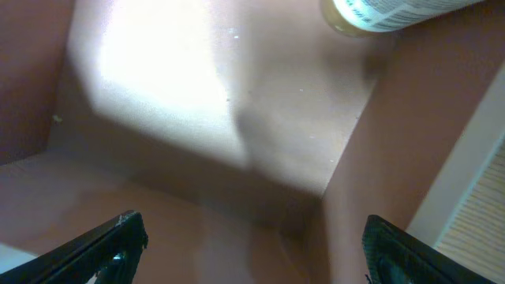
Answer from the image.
The white printed bottle: left or right of the hand? -> Right.
gripper pushed 4.4 cm where it points... still short of the white printed bottle? Write 1 for yes and 0 for no. -> 1
Which way in the onboard image, up or down, gets the tool pointing at the white printed bottle? -> I'd say up.
